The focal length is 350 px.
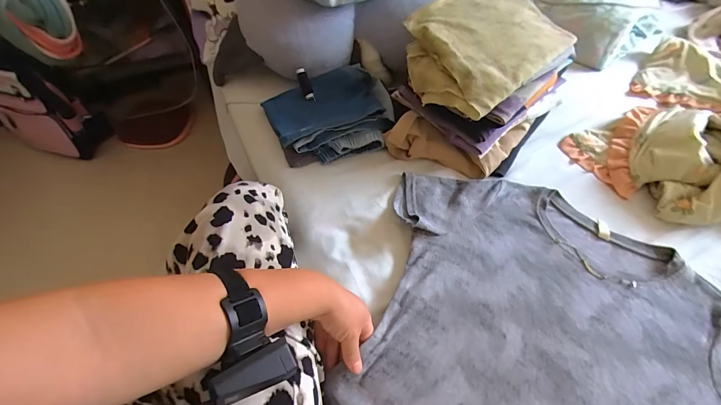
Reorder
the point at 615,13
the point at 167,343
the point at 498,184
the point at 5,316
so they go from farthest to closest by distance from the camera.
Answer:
the point at 615,13 → the point at 498,184 → the point at 167,343 → the point at 5,316

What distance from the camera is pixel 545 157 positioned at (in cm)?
65.5

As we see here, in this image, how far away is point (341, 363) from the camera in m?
0.437

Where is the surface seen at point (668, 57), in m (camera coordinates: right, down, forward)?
(0.719, -0.339, 0.808)

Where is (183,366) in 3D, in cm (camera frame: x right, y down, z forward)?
(-14.0, 13.0, 27.2)

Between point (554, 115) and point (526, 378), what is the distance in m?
0.527

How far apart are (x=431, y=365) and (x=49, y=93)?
4.603 feet

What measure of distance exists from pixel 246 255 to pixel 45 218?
178.1 cm

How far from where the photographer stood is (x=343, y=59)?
67.4 centimetres

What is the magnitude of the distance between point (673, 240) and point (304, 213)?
1.958ft

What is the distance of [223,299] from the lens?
11.78 inches

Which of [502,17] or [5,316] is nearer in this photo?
[5,316]

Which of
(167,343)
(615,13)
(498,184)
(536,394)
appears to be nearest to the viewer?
(167,343)

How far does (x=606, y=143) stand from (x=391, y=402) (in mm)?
602

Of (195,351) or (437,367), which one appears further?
(437,367)

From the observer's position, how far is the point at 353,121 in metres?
0.612

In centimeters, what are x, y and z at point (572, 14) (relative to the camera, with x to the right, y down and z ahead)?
(49.4, -43.7, 80.5)

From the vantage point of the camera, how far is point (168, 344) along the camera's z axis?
0.860 feet

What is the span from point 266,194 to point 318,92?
0.941 ft

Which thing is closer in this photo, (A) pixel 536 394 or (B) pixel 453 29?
(A) pixel 536 394

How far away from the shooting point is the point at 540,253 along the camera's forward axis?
0.537 m

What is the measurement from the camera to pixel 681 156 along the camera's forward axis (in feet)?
1.845

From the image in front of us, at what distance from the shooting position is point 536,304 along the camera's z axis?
0.490m
